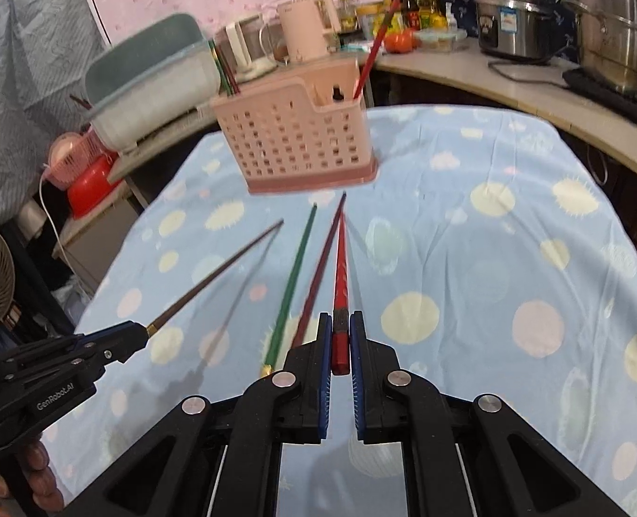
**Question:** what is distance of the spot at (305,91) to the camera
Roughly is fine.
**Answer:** The distance from the camera to the spot at (305,91) is 0.28 meters.

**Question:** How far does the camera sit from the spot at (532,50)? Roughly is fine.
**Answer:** From the lens, the spot at (532,50) is about 0.50 meters away.

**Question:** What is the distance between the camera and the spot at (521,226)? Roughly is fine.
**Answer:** The distance from the camera to the spot at (521,226) is 0.24 meters.

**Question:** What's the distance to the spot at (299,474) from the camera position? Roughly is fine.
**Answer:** From the look of it, the spot at (299,474) is 0.16 meters from the camera.

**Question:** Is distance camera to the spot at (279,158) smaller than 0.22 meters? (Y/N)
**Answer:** N.

